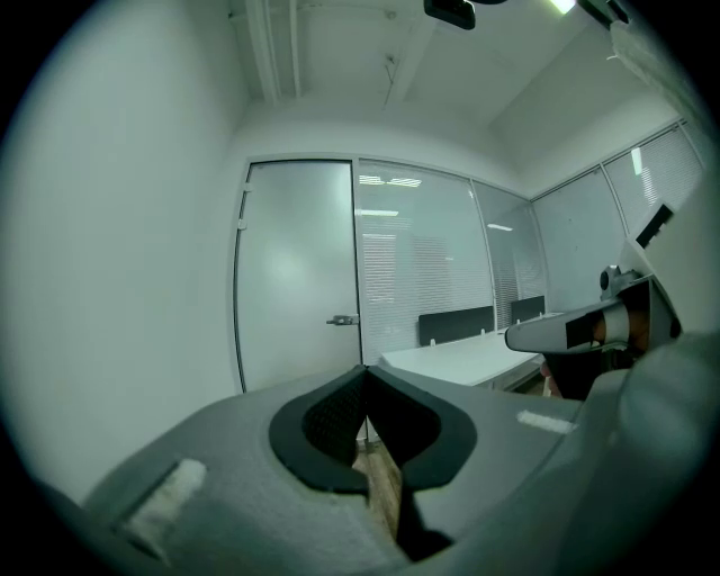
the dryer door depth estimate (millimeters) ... not found
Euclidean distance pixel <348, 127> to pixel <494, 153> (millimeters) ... 2072
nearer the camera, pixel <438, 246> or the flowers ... not in this picture
